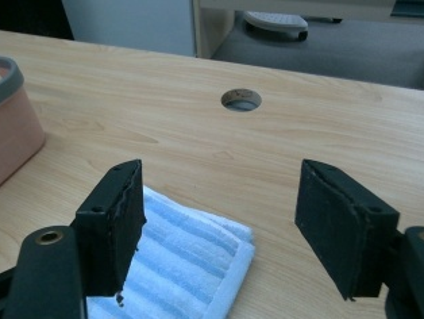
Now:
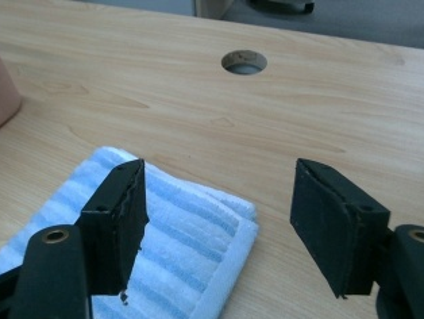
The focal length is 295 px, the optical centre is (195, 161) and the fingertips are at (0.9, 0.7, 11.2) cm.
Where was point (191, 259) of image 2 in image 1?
[199, 276]
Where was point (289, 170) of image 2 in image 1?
[282, 198]
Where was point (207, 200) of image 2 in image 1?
[211, 226]
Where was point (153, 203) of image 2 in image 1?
[165, 228]
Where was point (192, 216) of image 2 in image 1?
[199, 240]
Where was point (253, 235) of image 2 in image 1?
[250, 255]
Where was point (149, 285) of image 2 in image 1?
[164, 299]
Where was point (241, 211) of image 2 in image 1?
[240, 235]
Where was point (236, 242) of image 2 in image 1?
[237, 261]
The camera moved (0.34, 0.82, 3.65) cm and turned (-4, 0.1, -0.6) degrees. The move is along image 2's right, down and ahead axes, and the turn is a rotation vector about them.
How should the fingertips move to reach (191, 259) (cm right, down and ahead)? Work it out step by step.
Same point in image 1: (199, 276)
Lens distortion: small
Without the rotation = (199, 276) rotated by (4, -0.1, 0.6) degrees = (197, 253)
Parallax in x = 197 - 191 = 6 px, too small to triangulate
Estimated depth ~ 16.6 cm
Right of the camera = (x - centre x) * depth / focal length = (191 - 195) * 16.6 / 295 = -0.2 cm
Down from the camera = (y - centre y) * depth / focal length = (259 - 161) * 16.6 / 295 = 5.5 cm
Offset = (right, down, depth) - fingertips = (-0.2, 5.5, 16.6) - (0.9, 0.7, 11.2) = (-1.1, 4.8, 5.4) cm
If I closed now, would that point be between the fingertips? no
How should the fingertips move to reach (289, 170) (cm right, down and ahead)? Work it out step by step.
Same point in image 1: (282, 198)
Lens distortion: small
Without the rotation = (282, 198) rotated by (4, -0.1, 0.6) degrees = (281, 178)
Parallax in x = 281 - 289 = -8 px, too small to triangulate
Estimated depth ~ 22.3 cm
Right of the camera = (x - centre x) * depth / focal length = (289 - 195) * 22.3 / 295 = 7.1 cm
Down from the camera = (y - centre y) * depth / focal length = (170 - 161) * 22.3 / 295 = 0.7 cm
Offset = (right, down, depth) - fingertips = (7.1, 0.7, 22.3) - (0.9, 0.7, 11.2) = (6.2, 0.0, 11.1) cm
If I closed now, would that point be between the fingertips? no
